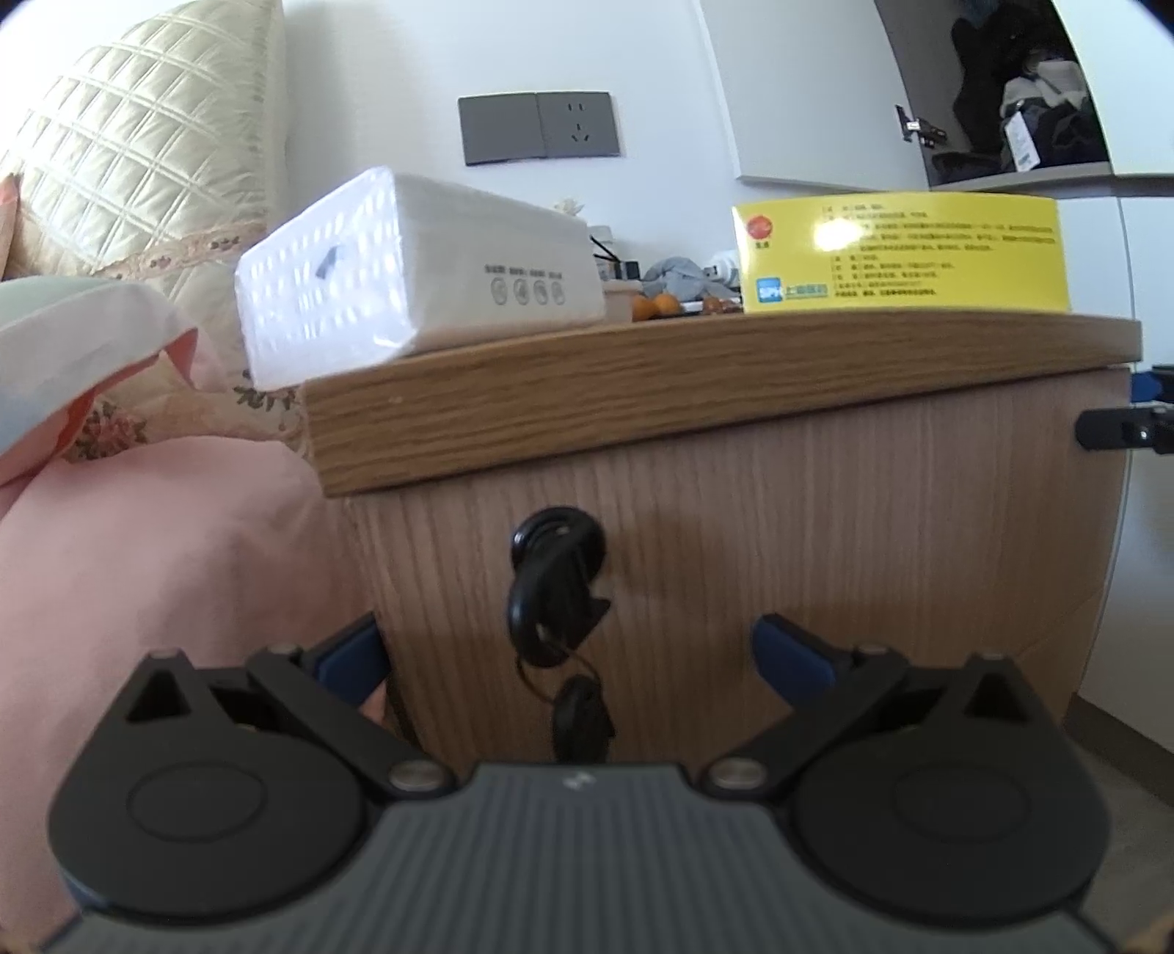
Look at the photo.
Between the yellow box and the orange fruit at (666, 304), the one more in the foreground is the yellow box.
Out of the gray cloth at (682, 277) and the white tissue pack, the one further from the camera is the gray cloth.
